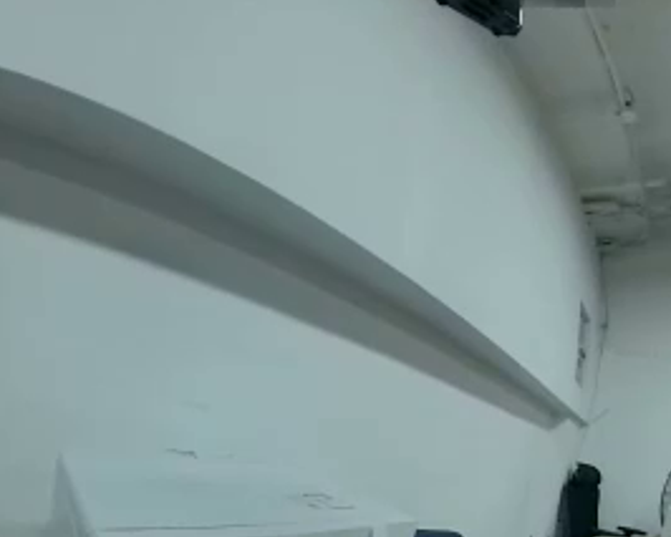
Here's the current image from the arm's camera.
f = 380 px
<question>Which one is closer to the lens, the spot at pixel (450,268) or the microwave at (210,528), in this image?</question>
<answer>the microwave at (210,528)</answer>
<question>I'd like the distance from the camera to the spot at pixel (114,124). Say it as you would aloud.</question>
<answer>fifty-five centimetres</answer>
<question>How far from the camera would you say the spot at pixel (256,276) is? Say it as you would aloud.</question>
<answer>eighty-four centimetres</answer>
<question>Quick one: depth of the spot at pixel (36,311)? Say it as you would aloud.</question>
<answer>fifty-one centimetres</answer>
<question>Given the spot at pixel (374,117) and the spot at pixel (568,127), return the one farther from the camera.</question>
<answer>the spot at pixel (568,127)</answer>
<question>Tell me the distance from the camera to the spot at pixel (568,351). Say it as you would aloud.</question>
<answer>two hundred twenty-two centimetres</answer>
